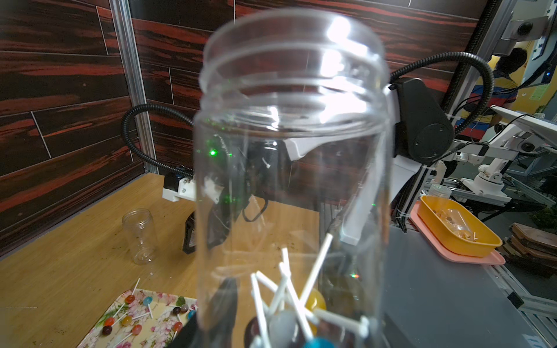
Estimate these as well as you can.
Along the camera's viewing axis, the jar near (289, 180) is 0.125m out.
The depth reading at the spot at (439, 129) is 0.275m.
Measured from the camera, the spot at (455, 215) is 0.705m away.
